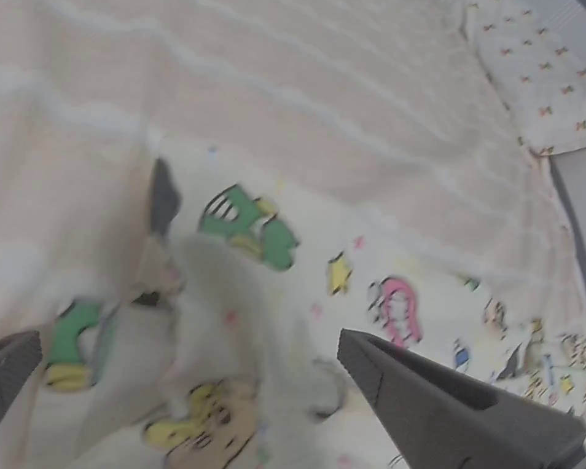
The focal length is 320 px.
The spot at pixel (x=313, y=295) is at a depth of 0.16 meters.
The distance from the spot at pixel (x=390, y=156) to the spot at pixel (x=313, y=295) is 0.15 meters.
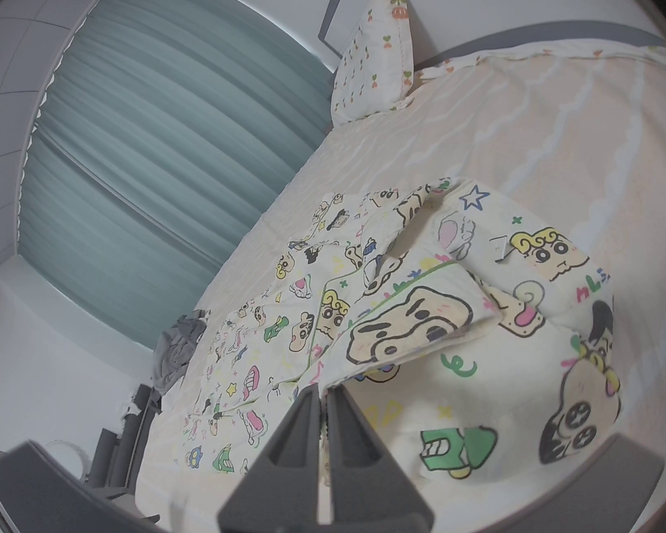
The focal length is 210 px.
The spot at pixel (x=149, y=121) is at a depth of 1.00 meters.
The distance from the spot at pixel (x=149, y=121) to the spot at pixel (x=214, y=199) is 0.78 meters.
